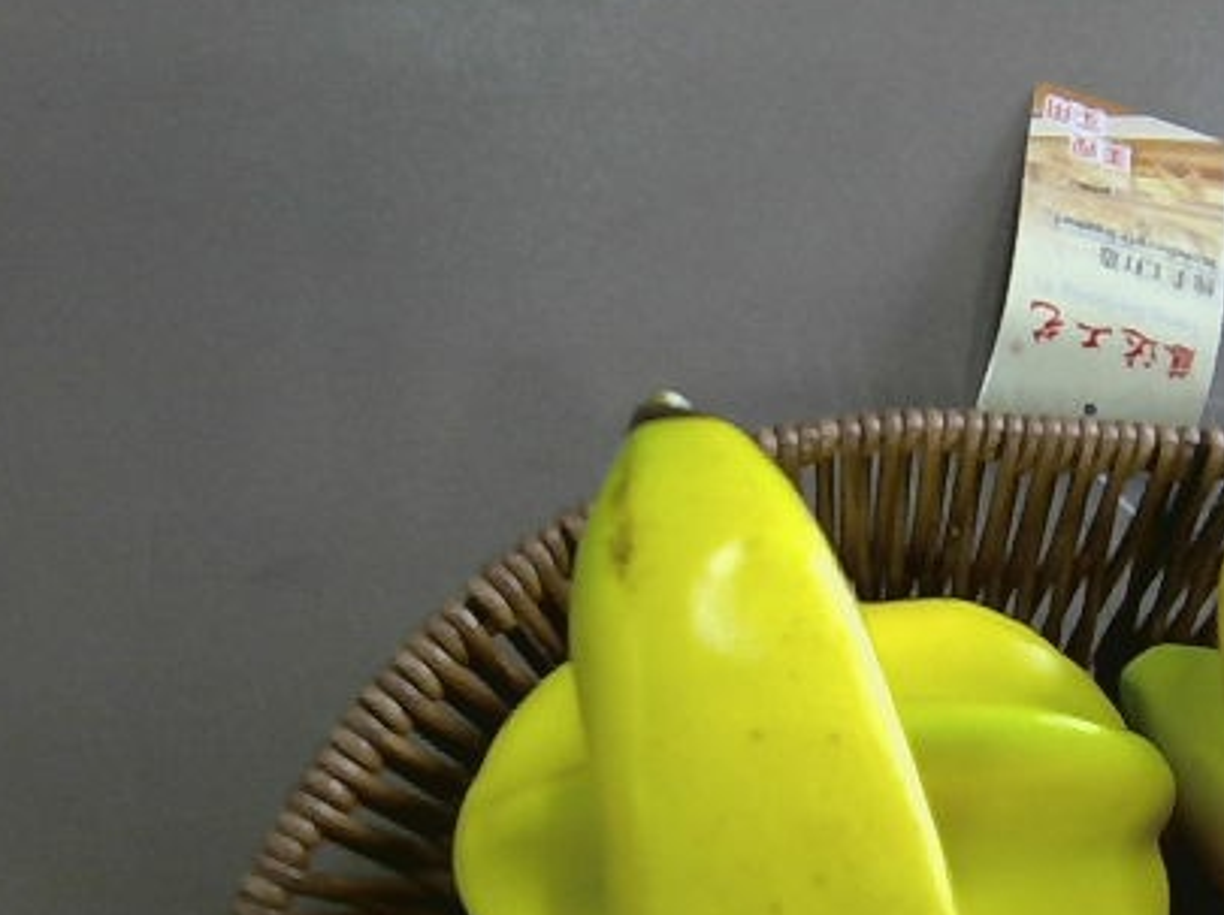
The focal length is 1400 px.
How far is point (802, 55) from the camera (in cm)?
26.7
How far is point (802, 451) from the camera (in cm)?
21.0
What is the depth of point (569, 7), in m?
0.26
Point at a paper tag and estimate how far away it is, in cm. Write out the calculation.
Location: (1113, 306)
Edge pixels: (1016, 246), (1221, 282)
Apparent size = sqrt((1221 - 1016)^2 + (282 - 246)^2) = 208 px
True size: about 4.1 cm
Distance = focal length * true size / apparent size = 1400 * 4.1 / 208 = 27.6 cm
